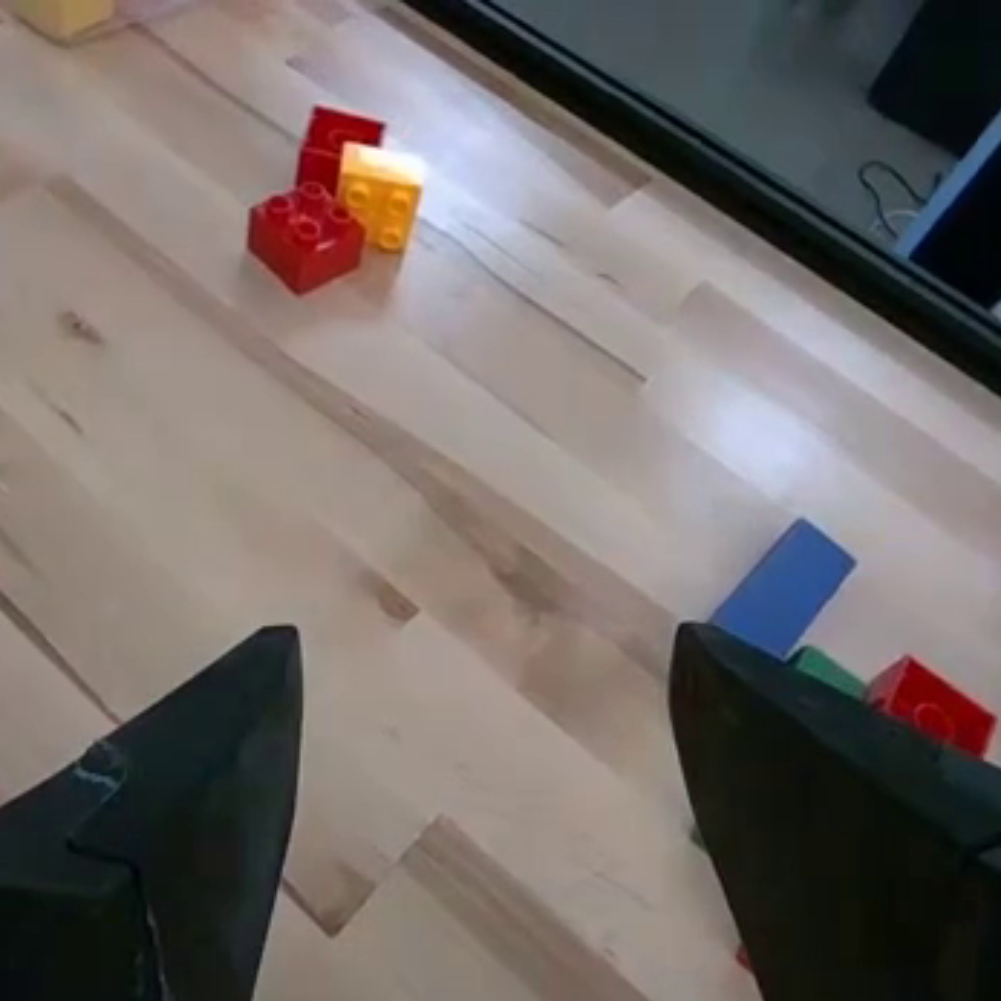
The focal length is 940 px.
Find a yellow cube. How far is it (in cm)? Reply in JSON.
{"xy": [382, 174], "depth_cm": 35.5}
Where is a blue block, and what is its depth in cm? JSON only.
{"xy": [791, 581], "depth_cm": 30.8}
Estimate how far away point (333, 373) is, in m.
0.337
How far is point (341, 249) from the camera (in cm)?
35.5
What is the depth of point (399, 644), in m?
0.281
